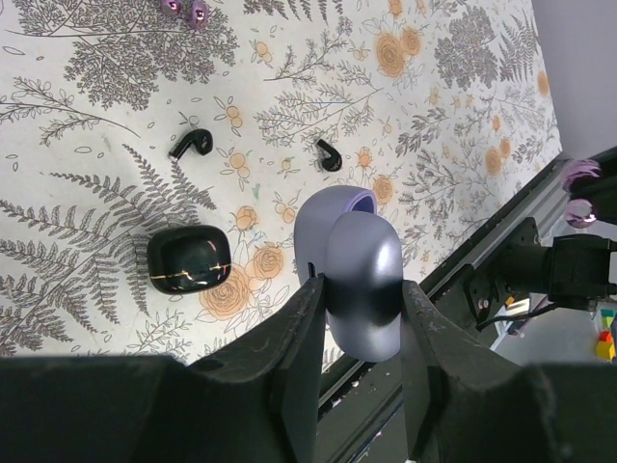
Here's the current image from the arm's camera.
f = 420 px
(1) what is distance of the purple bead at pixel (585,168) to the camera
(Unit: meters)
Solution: Around 0.177 meters.
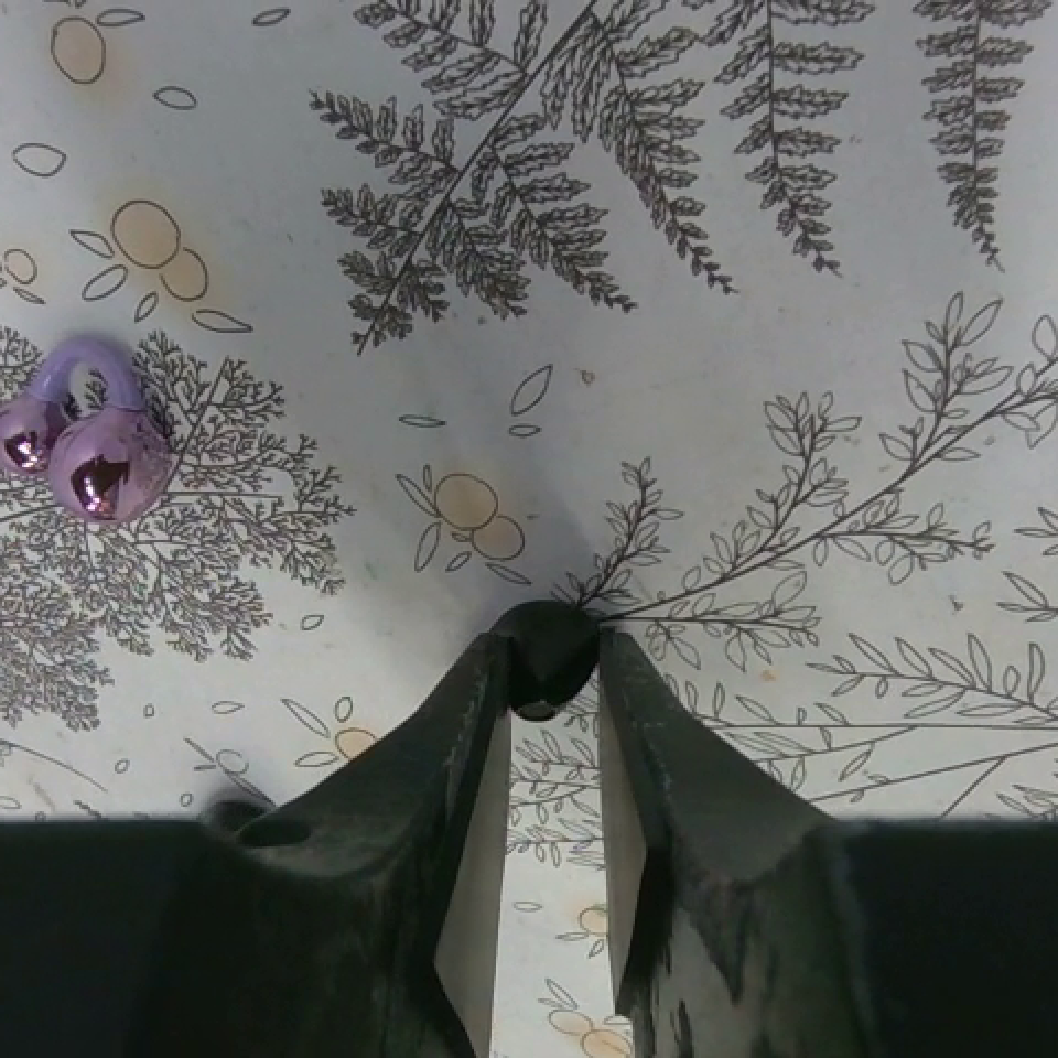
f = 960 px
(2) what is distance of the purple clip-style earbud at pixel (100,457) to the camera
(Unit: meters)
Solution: Around 0.142 meters.
